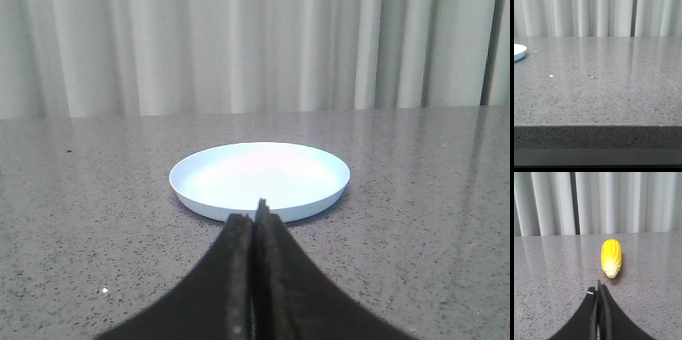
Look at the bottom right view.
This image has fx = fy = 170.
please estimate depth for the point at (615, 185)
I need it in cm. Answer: 66.8 cm
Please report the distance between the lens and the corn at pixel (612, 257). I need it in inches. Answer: 14.5 in
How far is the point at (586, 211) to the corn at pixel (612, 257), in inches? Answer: 16.1 in
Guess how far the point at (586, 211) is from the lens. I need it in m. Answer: 0.721 m
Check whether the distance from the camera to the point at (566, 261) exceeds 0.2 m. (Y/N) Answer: Y
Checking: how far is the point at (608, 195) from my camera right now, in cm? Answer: 67.3 cm
